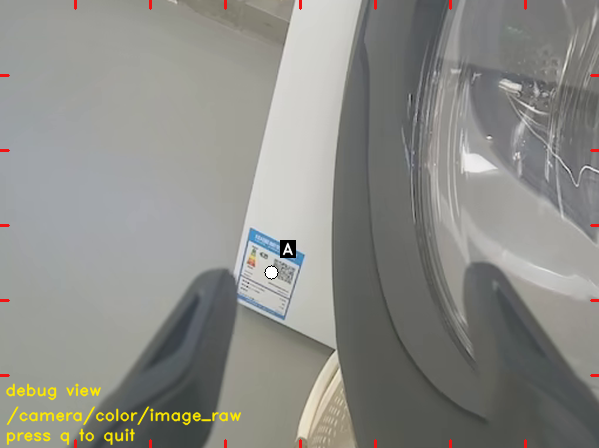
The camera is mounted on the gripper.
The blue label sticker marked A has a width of 64 mm.
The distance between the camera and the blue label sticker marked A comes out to 609 mm.
